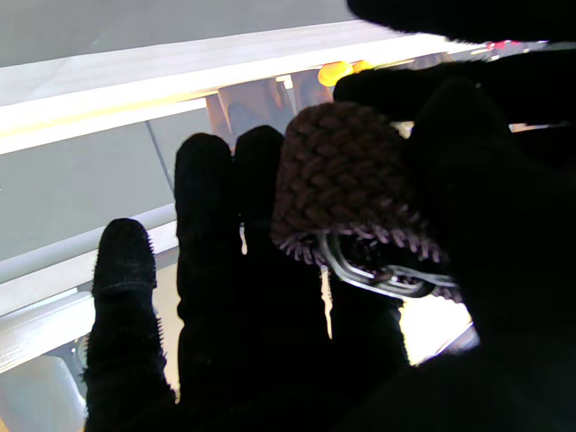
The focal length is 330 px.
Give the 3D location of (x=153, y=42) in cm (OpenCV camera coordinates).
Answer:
(-13.5, -17.5, 32.6)

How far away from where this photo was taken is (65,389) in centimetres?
30.6

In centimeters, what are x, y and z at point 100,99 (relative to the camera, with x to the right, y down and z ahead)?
(-17.8, -11.1, 30.8)

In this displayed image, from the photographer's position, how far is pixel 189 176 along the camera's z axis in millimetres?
103

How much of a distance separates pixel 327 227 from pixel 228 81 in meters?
0.330

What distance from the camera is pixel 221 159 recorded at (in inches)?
4.13

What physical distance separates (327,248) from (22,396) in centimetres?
35.9

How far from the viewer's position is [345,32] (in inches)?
16.92

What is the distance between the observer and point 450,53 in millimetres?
534

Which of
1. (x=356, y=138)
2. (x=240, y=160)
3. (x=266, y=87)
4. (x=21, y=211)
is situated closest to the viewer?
(x=356, y=138)

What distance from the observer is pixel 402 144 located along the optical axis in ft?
0.281

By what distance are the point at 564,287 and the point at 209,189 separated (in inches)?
3.39

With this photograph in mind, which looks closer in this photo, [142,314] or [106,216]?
[142,314]

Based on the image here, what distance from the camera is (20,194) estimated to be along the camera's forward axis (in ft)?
0.928

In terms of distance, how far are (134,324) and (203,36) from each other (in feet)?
1.070

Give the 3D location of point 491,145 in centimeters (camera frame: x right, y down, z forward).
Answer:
(4.3, -1.5, 7.0)

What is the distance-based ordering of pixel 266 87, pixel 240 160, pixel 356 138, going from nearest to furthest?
1. pixel 356 138
2. pixel 240 160
3. pixel 266 87

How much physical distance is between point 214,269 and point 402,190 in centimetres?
5.8

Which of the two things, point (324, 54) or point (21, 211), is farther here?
point (324, 54)

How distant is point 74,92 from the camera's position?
0.298 m

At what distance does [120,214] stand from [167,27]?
195 mm

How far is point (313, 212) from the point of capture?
0.080 metres
